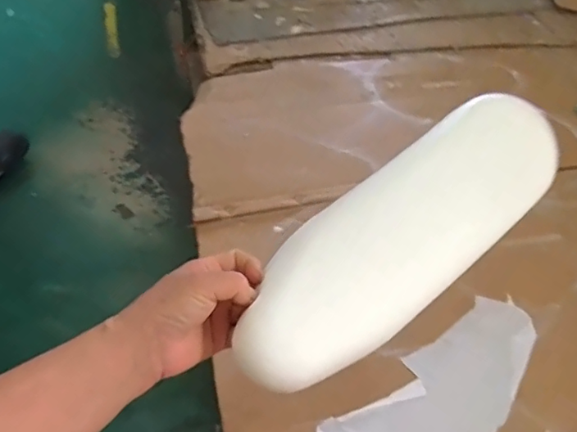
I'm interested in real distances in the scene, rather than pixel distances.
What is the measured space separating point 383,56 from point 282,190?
401mm

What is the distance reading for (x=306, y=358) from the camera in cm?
43.2

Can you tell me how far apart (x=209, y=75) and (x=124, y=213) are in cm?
80.3

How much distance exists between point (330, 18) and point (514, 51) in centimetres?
38.4

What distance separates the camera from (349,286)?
1.481 ft

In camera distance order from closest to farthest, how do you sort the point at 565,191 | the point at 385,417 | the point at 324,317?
the point at 324,317, the point at 385,417, the point at 565,191

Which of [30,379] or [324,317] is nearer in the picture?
[30,379]

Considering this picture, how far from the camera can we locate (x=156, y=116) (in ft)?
6.653

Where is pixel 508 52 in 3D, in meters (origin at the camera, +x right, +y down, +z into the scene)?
(0.449, -0.334, 1.134)

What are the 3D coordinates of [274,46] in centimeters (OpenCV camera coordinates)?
(-2.8, -33.4, 109.4)

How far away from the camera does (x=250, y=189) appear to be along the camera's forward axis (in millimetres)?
875

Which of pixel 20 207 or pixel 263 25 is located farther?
pixel 20 207

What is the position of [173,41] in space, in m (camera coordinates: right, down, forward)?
(-0.433, -0.658, 2.099)

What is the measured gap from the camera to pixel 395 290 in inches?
18.18

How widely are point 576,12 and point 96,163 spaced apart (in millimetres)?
1424

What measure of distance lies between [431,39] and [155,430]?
1097 mm

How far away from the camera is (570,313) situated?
0.744 m

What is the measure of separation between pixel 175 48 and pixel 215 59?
3.544 feet

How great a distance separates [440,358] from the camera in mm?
684

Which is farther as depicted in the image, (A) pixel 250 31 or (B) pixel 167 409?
(B) pixel 167 409

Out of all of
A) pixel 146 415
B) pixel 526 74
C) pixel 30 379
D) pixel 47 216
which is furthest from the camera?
pixel 47 216

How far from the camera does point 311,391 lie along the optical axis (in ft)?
2.145

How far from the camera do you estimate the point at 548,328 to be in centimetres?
72.2
